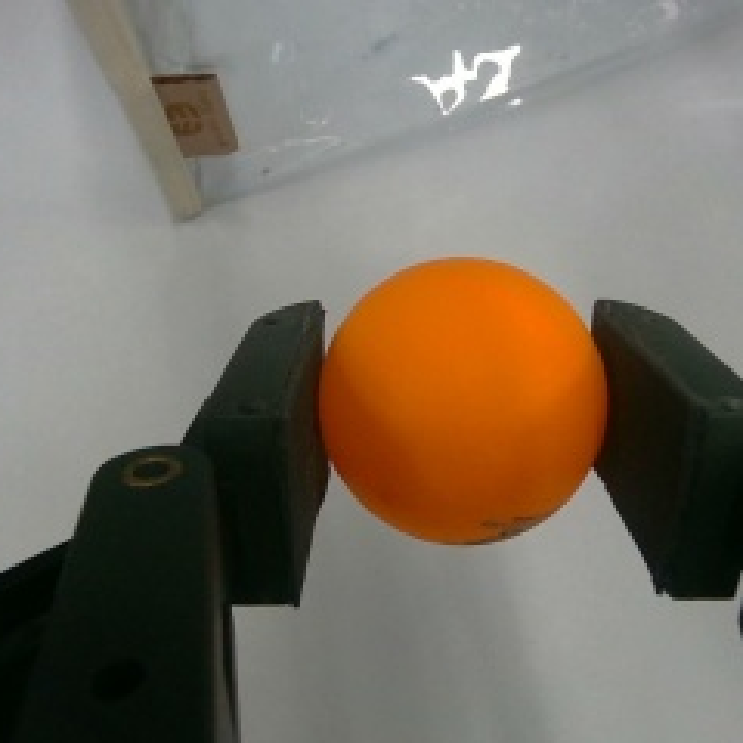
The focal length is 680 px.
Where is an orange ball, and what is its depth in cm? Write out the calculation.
Pixel: (462, 391)
Edge pixels: (362, 300), (561, 499)
Apparent size = √((561 - 362)² + (499 - 300)²) = 281 px
Physical size ≈ 4.0 cm
Distance from the camera = focal length · physical size / apparent size = 680 · 4.0 / 281 = 9.7 cm
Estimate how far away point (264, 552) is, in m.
0.081
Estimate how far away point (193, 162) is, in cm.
21.6
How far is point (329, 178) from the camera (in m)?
0.231
